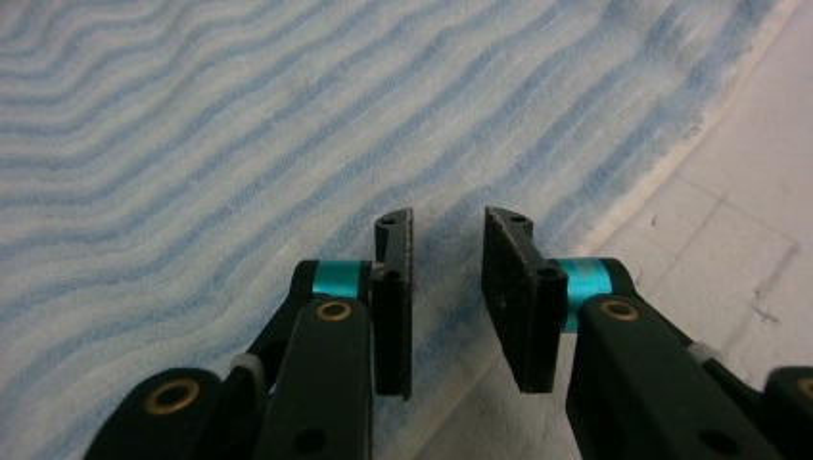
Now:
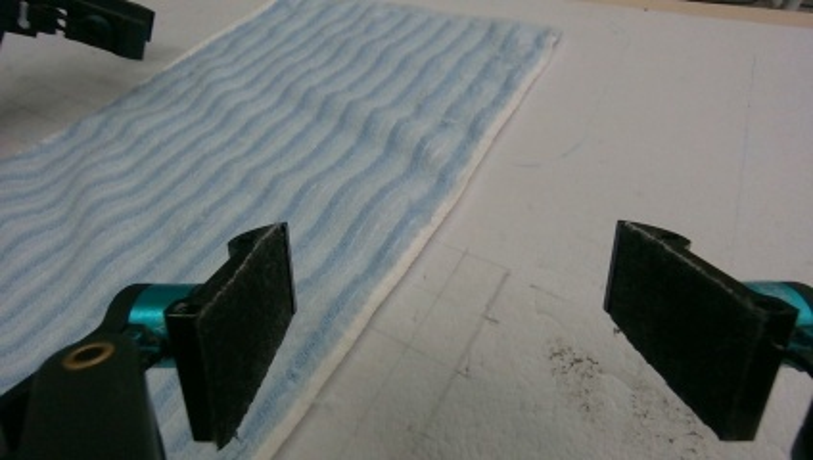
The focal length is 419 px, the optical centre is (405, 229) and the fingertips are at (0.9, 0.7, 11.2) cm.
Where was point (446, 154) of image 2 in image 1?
[706, 39]
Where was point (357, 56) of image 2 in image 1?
out of view
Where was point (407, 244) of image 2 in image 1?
[649, 164]
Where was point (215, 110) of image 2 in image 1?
out of view
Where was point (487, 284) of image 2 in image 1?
[761, 258]
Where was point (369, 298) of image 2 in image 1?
[587, 233]
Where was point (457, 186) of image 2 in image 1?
[723, 92]
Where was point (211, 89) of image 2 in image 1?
out of view
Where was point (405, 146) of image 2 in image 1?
[639, 18]
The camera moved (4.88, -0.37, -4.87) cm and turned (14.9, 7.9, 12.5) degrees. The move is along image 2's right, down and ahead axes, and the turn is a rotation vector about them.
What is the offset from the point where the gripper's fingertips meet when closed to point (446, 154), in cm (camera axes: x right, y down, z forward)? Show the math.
In image 1: (706, 39)
Lens distortion: small
Corrected for the turn = (706, 39) rotated by (-14.9, -7.9, -12.5) degrees = (576, 123)
Parallax in x = 576 - 446 = 130 px
Pixels from centre = 576 - 405 = 171 px
Depth = (focal length · move right - pixels from centre · move ahead) / parallax = (419 · 4.88 - 171 · (-4.87)) / 130 = (2044.72 - (-832.77)) / 130 = 2877.49 / 130 = 22.1 cm
Right of the camera = (x - centre x) · depth / focal length = (446 - 405) · 22.1 / 419 = 2.2 cm
Down from the camera = (y - centre y) · depth / focal length = (154 - 229) · 22.1 / 419 = -4.0 cm
Offset = (right, down, depth) - fingertips = (2.2, -4.0, 22.1) - (0.9, 0.7, 11.2) = (1.3, -4.7, 10.9) cm
Would the fingertips close on that exact spot? no
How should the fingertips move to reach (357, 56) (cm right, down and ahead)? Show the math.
In image 1: out of view, so can't triangulate
Depth ≈ 30.5 cm
Right of the camera = (x - centre x) · depth / focal length = (357 - 405) · 30.5 / 419 = -3.5 cm
Down from the camera = (y - centre y) · depth / focal length = (56 - 229) · 30.5 / 419 = -12.6 cm
Offset = (right, down, depth) - fingertips = (-3.5, -12.6, 30.5) - (0.9, 0.7, 11.2) = (-4.4, -13.3, 19.3) cm
Would the fingertips close on that exact spot? no
